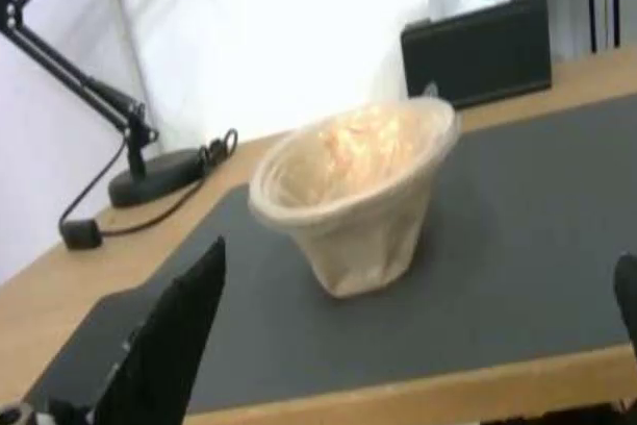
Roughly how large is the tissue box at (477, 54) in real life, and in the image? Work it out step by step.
True size ≈ 19.0 cm
Edges: (405, 72), (548, 38)
Size in the image = √((548 - 405)² + (72 - 38)²) = 147 px
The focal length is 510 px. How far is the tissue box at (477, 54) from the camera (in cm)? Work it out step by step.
Depth = focal length · true size / size in the image = 510 · 19.0 / 147 = 65.9 cm
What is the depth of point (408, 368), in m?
0.289
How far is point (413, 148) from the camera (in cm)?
41.4
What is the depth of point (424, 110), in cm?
41.2
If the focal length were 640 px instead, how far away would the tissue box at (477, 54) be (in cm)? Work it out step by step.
Depth = focal length · true size / size in the image = 640 · 19.0 / 147 = 82.7 cm
